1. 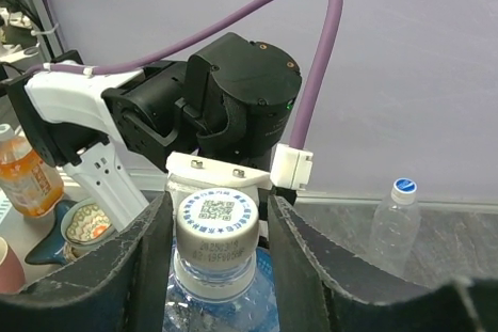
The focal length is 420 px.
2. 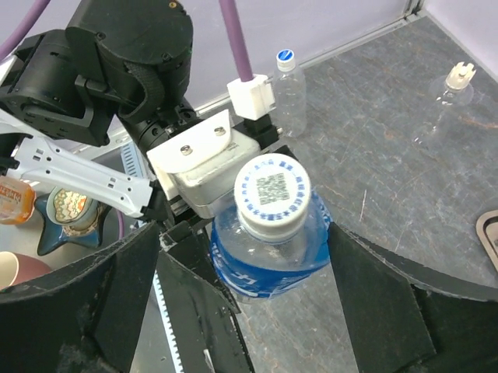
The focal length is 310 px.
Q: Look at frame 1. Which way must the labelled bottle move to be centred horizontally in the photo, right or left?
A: left
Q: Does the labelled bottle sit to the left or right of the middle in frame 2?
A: left
